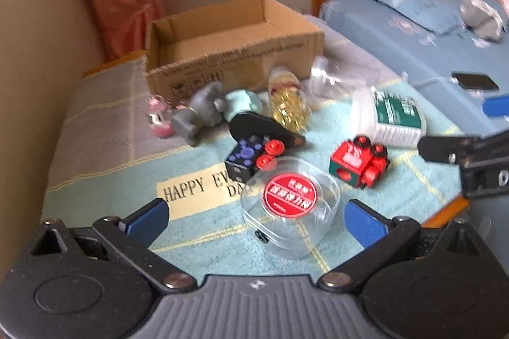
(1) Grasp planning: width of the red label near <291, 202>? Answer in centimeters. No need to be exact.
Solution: 4 centimeters
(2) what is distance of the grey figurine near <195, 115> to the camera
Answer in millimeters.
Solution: 300 millimeters
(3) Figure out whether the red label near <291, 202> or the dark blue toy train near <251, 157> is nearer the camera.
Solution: The red label
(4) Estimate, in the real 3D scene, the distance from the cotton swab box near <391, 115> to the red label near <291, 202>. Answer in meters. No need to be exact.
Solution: 0.15 meters
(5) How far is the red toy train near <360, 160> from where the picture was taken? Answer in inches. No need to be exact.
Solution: 10 inches
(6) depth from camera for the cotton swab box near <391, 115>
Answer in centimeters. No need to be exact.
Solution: 26 centimeters
